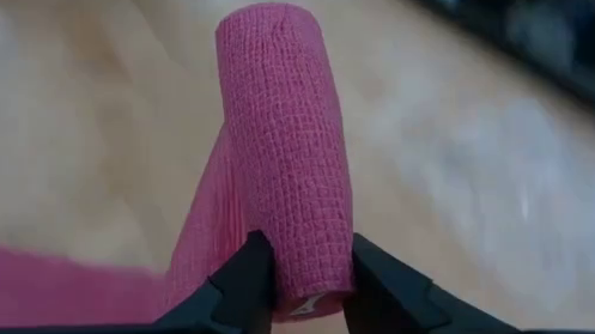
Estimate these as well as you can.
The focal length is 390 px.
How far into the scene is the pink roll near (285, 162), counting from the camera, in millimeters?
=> I'd estimate 101 mm.
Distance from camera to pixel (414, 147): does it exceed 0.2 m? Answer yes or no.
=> Yes.
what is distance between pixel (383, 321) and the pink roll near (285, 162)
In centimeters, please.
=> Best guess: 4.5 cm.
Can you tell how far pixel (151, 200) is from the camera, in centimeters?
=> Looks like 28.4 cm.
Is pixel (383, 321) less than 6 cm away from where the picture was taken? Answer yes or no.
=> No.
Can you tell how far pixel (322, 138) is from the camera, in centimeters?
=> 10.5 cm from the camera.
